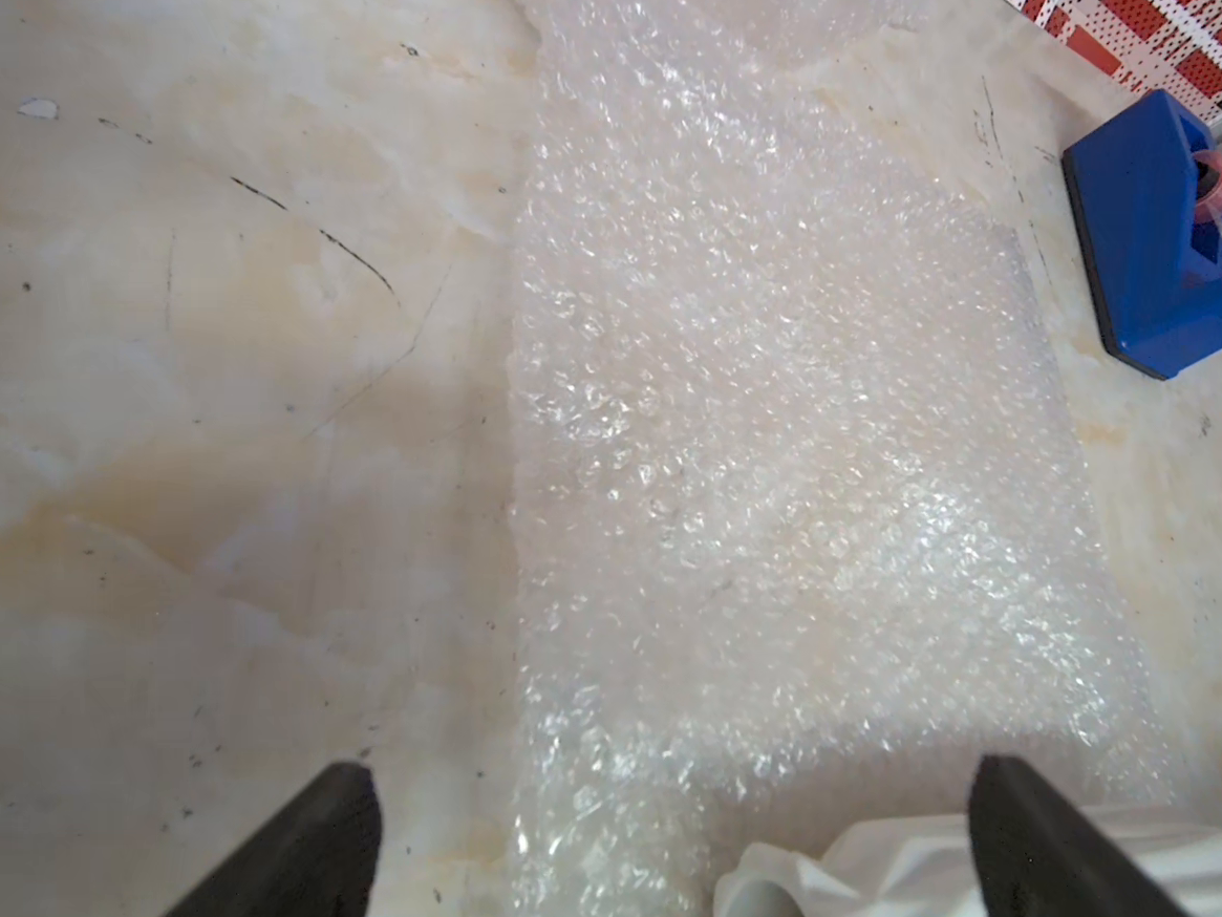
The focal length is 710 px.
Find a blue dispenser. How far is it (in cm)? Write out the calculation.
Position in the image: (1175, 310)
Edges: (1115, 116), (1197, 360)
Span in pixels = sqrt((1197 - 1115)^2 + (360 - 116)^2) = 257 px
Real span ≈ 15.6 cm
Depth = focal length * real span / span in pixels = 710 * 15.6 / 257 = 43.1 cm
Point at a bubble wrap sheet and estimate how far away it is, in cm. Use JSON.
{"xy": [818, 594], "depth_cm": 23.8}
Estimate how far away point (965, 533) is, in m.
0.291
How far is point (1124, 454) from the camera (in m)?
0.390
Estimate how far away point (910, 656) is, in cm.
25.2
